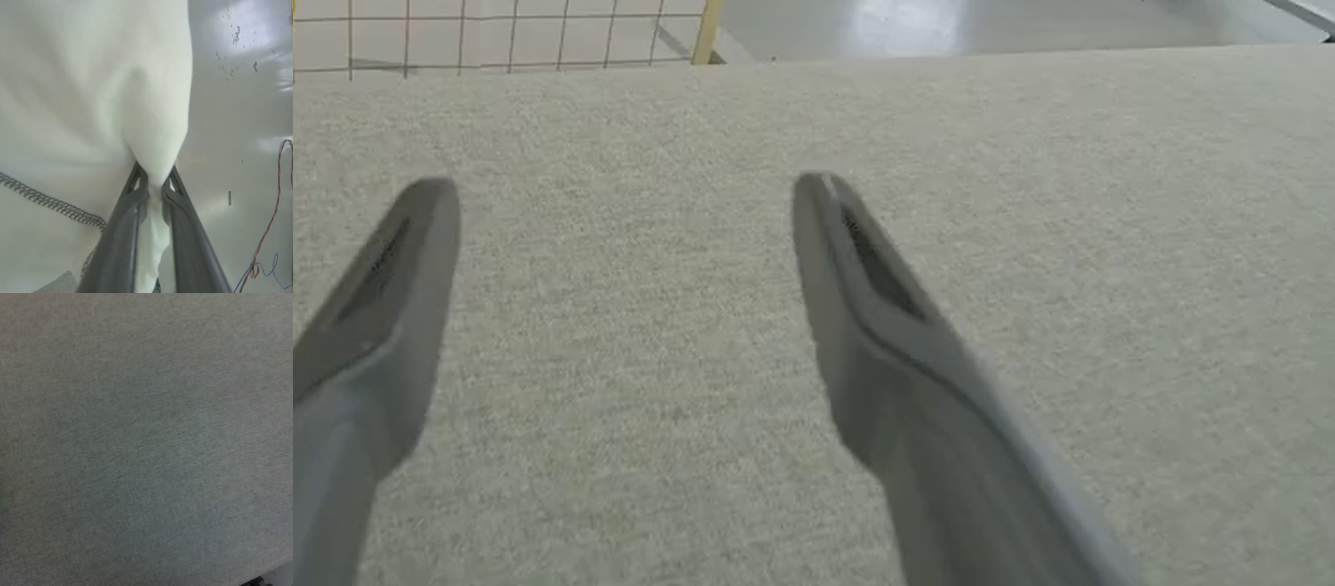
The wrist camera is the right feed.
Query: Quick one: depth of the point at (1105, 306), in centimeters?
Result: 23.3 cm
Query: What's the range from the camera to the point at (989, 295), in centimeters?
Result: 22.5 cm
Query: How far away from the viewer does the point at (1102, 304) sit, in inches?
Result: 9.2 in
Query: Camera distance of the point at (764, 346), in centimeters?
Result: 19.0 cm
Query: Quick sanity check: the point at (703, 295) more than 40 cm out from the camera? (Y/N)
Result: N
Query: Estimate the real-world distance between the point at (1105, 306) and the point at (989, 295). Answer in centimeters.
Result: 2.9 cm
